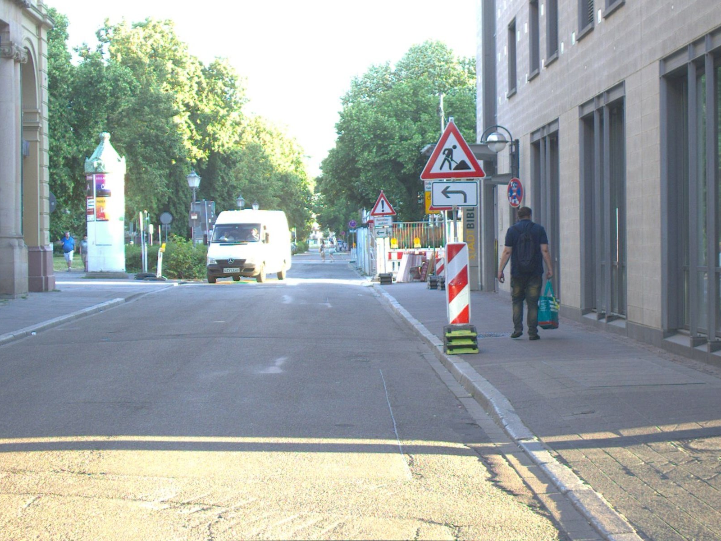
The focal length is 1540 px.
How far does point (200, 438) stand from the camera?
11.9 meters

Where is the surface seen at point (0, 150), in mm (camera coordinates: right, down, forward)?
(-7699, -2536, 32943)

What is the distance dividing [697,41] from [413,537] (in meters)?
10.5

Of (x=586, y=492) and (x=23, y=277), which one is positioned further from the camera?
(x=23, y=277)

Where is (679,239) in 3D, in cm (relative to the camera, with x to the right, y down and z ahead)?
(379, -36, 1833)

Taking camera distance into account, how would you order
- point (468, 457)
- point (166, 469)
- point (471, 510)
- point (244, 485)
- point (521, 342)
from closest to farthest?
point (471, 510)
point (244, 485)
point (166, 469)
point (468, 457)
point (521, 342)

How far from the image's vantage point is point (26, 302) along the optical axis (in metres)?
34.1

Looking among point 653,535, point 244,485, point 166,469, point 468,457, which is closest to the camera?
point 653,535

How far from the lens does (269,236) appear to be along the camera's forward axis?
52057 millimetres

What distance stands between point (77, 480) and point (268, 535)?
92.0 inches

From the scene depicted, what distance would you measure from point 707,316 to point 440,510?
8660 mm

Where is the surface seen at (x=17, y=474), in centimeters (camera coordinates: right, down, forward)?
(-228, 134, 1022)

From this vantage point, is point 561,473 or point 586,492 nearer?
point 586,492

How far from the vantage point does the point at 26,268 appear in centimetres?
3546

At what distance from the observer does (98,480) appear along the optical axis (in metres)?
9.82

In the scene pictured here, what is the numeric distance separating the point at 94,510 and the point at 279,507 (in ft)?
3.49

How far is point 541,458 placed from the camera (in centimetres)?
1110

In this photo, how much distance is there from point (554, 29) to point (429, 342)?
26.3 ft

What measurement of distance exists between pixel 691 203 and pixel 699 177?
0.32 metres

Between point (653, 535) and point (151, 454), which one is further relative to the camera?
point (151, 454)

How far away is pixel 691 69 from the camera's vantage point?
1774cm

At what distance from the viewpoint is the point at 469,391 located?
16.1 meters

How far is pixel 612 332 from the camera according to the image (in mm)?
22425
